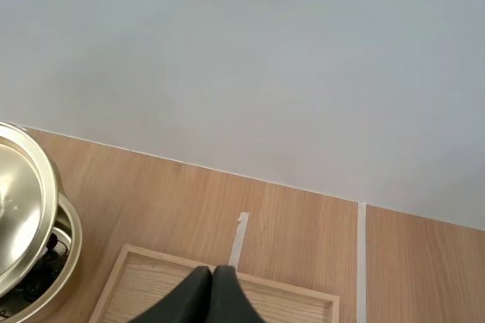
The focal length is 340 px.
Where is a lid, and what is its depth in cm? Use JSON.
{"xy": [15, 178], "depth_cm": 29.4}
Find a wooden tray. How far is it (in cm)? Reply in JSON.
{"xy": [300, 313], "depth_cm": 38.6}
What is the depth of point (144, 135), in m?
0.46
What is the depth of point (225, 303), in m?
0.09
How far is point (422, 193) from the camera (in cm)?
44.8
